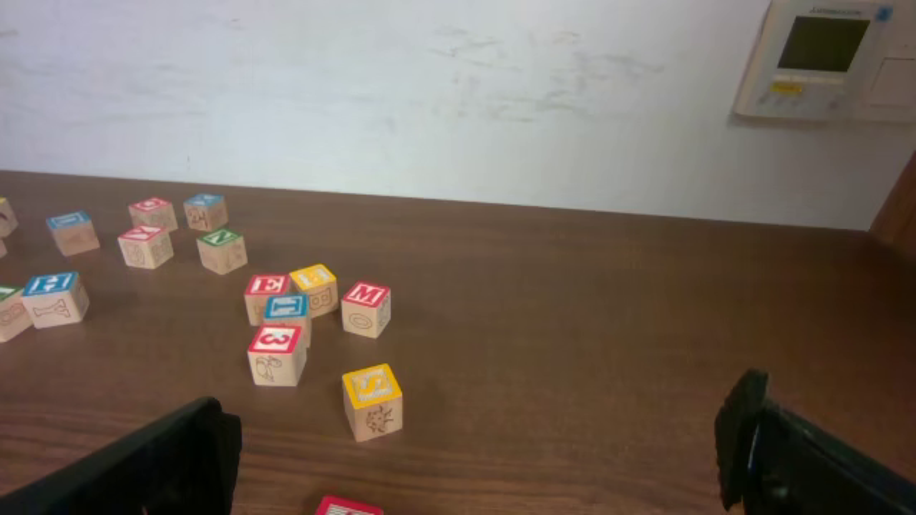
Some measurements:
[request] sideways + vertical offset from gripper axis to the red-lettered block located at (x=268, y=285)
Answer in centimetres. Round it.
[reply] left by 15 cm, down by 11 cm
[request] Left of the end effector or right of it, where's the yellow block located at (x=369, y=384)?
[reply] left
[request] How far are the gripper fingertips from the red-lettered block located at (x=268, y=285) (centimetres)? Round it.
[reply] 32 cm
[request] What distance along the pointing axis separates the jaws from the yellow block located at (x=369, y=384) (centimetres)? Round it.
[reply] 16 cm
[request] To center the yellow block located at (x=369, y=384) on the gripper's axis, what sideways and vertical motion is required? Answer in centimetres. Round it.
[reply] left by 5 cm, down by 12 cm
